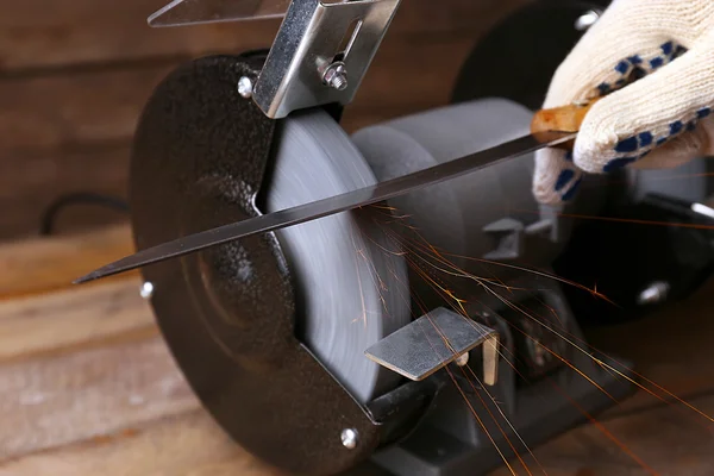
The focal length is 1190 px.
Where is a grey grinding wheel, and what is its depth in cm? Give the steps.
Position in the image: (337, 254)
Opposite edges: (304, 113), (373, 396)
Size in the image = sqrt((373 - 304)^2 + (396 - 113)^2) = 291 px
Physical size: about 13.8 cm
Distance from the camera = focal length * physical size / size in the image = 1190 * 13.8 / 291 = 56.4 cm
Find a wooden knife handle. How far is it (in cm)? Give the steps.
Position in the image: (561, 120)
Opposite edges: (531, 129), (599, 98)
Size in the image = sqrt((599 - 531)^2 + (129 - 98)^2) = 75 px
Physical size: about 3.7 cm
Distance from the camera = focal length * physical size / size in the image = 1190 * 3.7 / 75 = 58.7 cm
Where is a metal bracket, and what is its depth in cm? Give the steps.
Position in the image: (437, 345)
Opposite edges: (364, 352), (498, 342)
Size in the image = sqrt((498 - 364)^2 + (352 - 342)^2) = 134 px
Physical size: about 6.1 cm
Distance from the camera = focal length * physical size / size in the image = 1190 * 6.1 / 134 = 54.2 cm
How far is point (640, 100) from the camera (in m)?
0.555
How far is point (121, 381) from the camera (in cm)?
72.9
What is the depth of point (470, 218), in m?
0.623
